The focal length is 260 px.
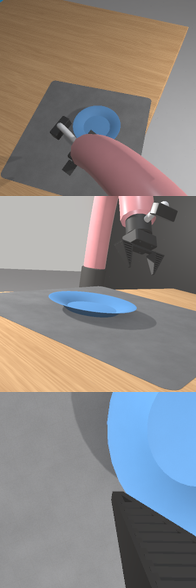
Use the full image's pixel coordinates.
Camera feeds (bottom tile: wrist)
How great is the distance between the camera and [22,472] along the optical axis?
0.172 metres

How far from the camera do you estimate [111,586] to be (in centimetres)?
21.0

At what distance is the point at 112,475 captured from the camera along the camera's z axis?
19.3cm

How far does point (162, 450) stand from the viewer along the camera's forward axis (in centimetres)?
19.7

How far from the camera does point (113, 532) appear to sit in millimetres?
202
